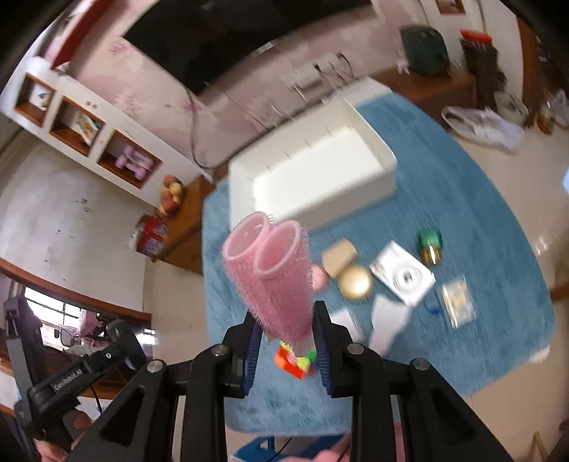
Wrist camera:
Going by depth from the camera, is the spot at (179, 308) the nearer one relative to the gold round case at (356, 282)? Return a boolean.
False
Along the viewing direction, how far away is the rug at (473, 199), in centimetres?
Around 26.0 centimetres
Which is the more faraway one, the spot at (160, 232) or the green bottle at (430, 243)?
The spot at (160, 232)
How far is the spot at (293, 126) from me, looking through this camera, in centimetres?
Around 43.7 centimetres
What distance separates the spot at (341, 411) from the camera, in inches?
Around 10.5 inches
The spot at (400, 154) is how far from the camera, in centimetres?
Around 36.2 centimetres
